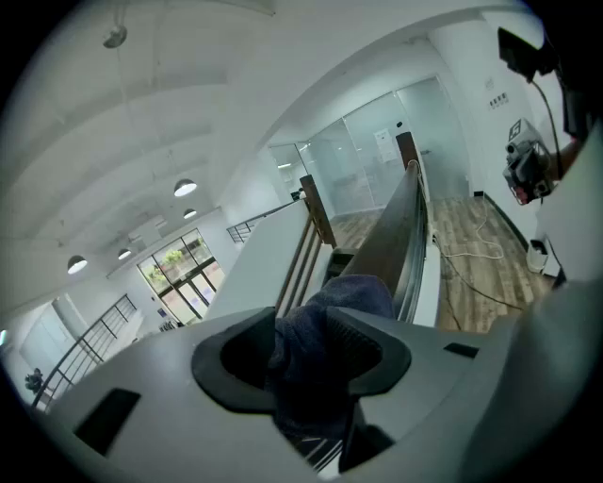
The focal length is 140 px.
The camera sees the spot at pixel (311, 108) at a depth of 2.38 meters.
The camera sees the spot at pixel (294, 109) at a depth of 1.45 meters.
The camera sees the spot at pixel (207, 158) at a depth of 3.28 meters.
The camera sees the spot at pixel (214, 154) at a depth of 3.03 meters.
